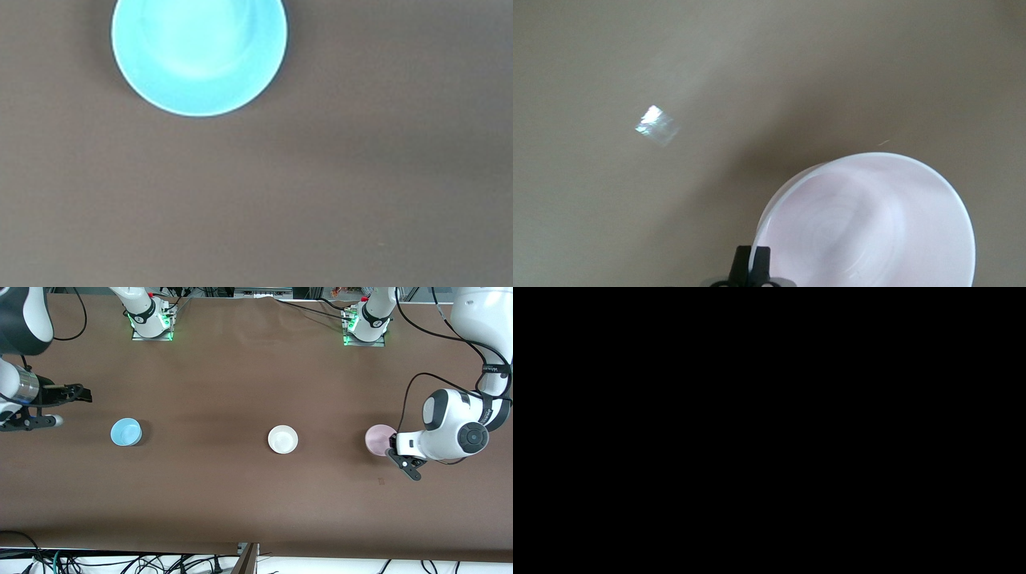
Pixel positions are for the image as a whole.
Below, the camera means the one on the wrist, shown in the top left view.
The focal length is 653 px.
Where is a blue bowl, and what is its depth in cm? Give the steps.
Location: (202, 30)
Edge pixels: (111, 32), (288, 32)
Apparent size = 288 - 111 = 177 px
Real size ~ 12.2 cm
Depth = focal length * real size / apparent size = 653 * 12.2 / 177 = 45.0 cm
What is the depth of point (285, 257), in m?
0.566
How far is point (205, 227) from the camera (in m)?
0.555
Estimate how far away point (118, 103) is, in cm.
51.1
